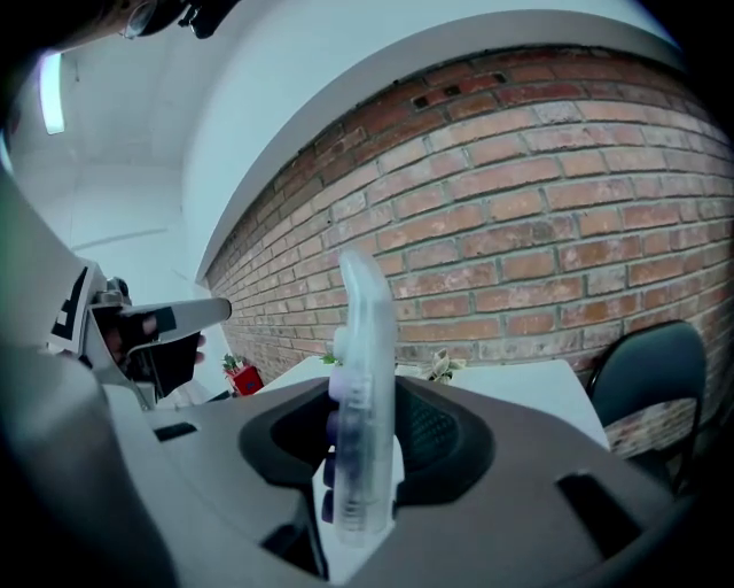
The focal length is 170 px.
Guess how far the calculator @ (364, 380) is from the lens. Its depth is about 8.7 centimetres.
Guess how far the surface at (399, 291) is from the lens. Its depth is about 40.4 centimetres.
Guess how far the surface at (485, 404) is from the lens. Its depth is about 6.1 centimetres.
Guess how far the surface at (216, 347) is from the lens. Its depth is about 153.4 centimetres.
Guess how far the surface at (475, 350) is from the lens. Its depth is about 34.2 centimetres.
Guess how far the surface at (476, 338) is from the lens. Its depth is about 33.5 centimetres.
